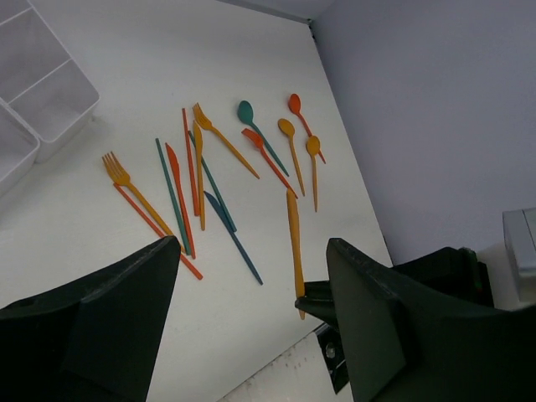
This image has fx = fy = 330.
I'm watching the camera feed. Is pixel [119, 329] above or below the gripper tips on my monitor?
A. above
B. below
B
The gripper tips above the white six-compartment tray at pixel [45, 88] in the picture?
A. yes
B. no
B
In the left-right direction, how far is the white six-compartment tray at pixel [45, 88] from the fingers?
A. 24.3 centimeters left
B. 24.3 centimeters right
A
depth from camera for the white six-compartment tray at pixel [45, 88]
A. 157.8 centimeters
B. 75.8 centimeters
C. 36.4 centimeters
C
